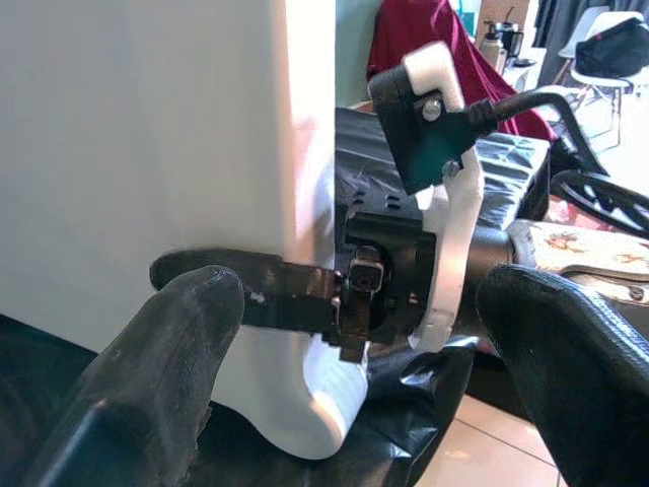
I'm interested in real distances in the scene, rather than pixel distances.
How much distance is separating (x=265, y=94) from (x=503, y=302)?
9.7cm

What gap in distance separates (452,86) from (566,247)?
0.262 ft

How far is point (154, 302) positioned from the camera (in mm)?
77

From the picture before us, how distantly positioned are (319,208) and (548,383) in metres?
0.110

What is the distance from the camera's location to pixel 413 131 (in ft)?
0.475

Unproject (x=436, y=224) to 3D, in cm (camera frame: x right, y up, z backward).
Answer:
(4.0, 0.7, -15.2)

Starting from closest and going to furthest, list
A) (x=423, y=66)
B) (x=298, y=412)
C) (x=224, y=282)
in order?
(x=224, y=282)
(x=423, y=66)
(x=298, y=412)

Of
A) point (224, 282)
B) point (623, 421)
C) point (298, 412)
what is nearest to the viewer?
point (623, 421)

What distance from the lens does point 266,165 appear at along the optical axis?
0.484ft

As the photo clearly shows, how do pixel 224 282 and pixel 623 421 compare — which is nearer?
pixel 623 421

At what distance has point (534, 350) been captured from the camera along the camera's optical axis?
0.081m

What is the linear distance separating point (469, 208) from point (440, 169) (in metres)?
0.017

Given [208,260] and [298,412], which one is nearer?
[208,260]

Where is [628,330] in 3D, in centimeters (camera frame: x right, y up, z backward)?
(4.9, -1.4, -6.6)

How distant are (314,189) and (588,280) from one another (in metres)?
0.109

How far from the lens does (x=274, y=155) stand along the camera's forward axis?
14.5 cm

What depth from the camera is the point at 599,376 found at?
0.210ft

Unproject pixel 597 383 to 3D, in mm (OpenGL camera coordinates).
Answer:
(42, -22, -64)

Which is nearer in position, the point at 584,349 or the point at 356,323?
the point at 584,349

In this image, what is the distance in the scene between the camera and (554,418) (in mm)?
75

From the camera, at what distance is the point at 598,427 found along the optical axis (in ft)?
0.212

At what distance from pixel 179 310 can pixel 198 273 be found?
19 millimetres

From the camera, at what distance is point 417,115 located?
142 millimetres
